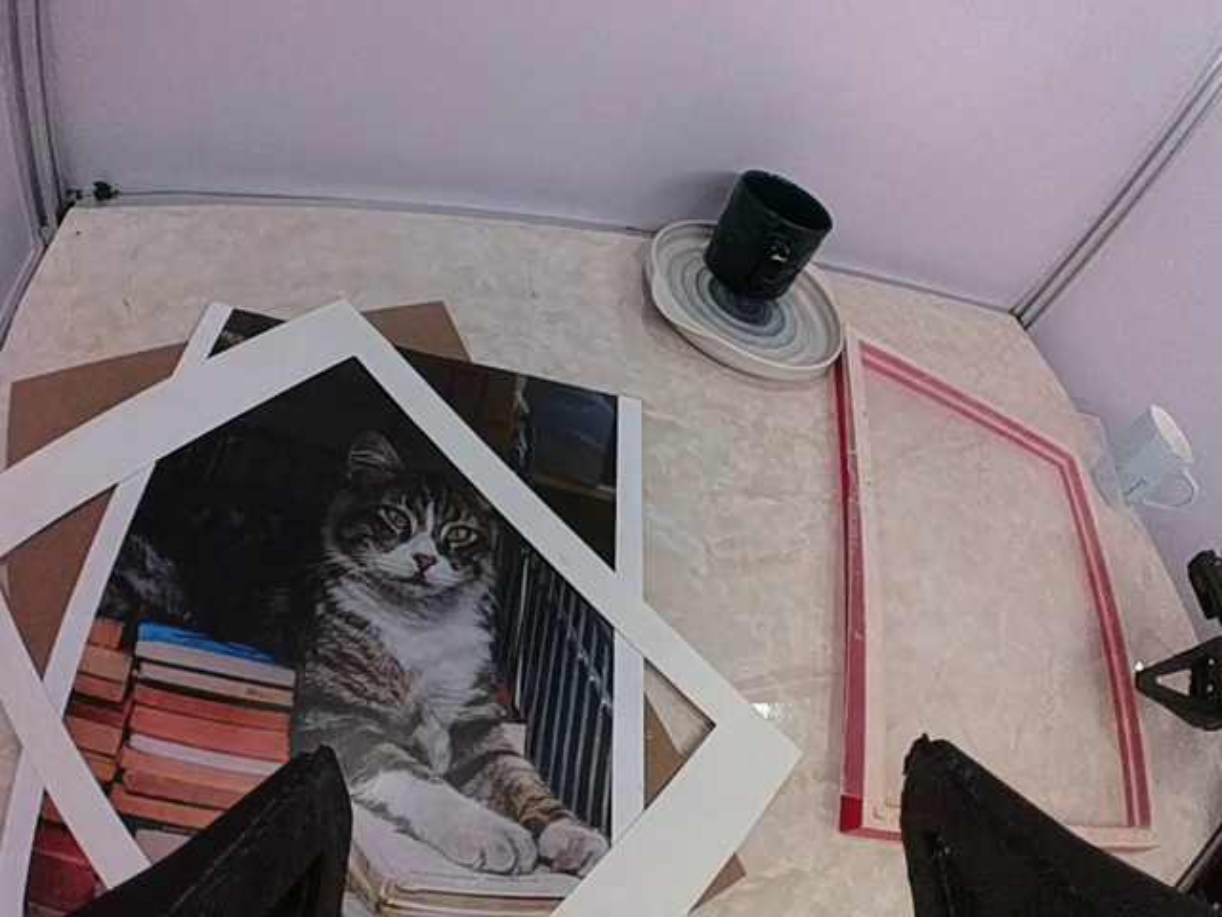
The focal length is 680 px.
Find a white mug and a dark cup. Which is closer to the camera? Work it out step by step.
White mug: pixel (1152, 453), depth ≈ 57.0 cm
Dark cup: pixel (770, 230), depth ≈ 51.0 cm
Depths: 51.0 < 57.0
Answer: dark cup
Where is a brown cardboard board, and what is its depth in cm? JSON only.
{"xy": [48, 405], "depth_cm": 30.1}
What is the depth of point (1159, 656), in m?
0.518
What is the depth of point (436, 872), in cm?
24.9
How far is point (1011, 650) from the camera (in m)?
0.449
